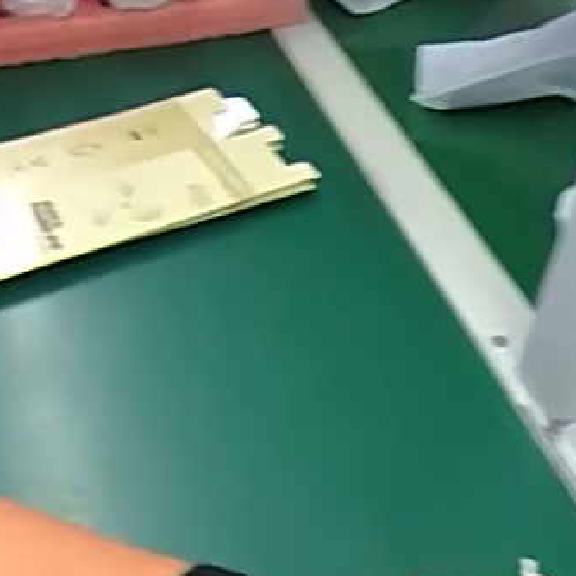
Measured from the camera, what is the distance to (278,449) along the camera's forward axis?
0.618m

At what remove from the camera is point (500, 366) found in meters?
0.560

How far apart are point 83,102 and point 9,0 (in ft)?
0.308

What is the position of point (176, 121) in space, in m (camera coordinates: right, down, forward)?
(-0.075, -0.112, 0.657)

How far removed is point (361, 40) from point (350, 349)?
36.4 centimetres

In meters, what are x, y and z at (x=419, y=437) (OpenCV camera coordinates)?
(0.076, 0.087, 0.607)

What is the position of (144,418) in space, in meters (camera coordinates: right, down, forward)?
(-0.089, 0.080, 0.612)

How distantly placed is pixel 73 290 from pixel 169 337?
0.066 metres

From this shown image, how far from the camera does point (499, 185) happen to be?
0.795 m

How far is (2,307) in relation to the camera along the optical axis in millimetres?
561

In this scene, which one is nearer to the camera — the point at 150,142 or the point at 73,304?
the point at 73,304

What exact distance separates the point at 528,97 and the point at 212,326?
0.985ft

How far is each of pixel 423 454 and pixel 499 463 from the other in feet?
0.140

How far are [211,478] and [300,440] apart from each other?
6.0 centimetres

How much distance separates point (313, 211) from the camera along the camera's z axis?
2.043ft

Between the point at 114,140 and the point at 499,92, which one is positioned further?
the point at 499,92

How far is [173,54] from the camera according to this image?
755mm

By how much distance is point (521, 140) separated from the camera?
0.767 m

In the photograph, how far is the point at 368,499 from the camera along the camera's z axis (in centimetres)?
61.8

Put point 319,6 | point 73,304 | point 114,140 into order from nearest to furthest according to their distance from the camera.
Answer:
point 73,304 → point 114,140 → point 319,6

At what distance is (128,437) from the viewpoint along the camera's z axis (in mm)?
612

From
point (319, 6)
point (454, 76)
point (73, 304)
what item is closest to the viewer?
point (73, 304)
